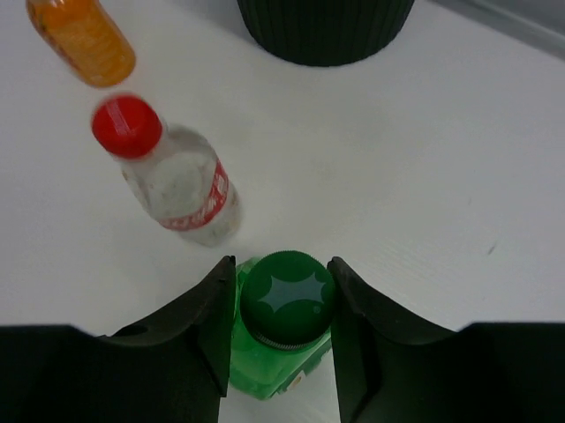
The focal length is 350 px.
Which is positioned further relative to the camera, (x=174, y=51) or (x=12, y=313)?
(x=174, y=51)

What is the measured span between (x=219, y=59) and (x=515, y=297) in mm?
353

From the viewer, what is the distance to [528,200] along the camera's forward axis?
0.973ft

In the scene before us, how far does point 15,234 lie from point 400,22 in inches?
16.41

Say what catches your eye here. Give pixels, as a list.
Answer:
- green bottle [275, 353]

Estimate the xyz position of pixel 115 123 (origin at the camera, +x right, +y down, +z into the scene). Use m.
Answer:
(-0.080, -0.043, 0.159)

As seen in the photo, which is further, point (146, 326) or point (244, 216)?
point (244, 216)

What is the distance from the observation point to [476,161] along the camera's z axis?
31.1 cm

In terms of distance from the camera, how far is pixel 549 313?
0.880 ft

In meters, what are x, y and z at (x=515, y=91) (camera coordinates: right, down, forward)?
(0.218, -0.120, 0.331)

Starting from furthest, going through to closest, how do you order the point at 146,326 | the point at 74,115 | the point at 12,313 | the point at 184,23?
the point at 184,23
the point at 74,115
the point at 12,313
the point at 146,326

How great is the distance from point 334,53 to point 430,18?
0.122 meters

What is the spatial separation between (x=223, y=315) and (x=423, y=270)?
0.236 meters

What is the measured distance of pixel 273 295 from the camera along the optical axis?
0.347 feet

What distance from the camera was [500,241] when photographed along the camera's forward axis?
287 millimetres

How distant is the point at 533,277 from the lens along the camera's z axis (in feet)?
0.909

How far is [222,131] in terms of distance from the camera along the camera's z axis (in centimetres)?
33.5

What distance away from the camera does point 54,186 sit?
0.328 meters
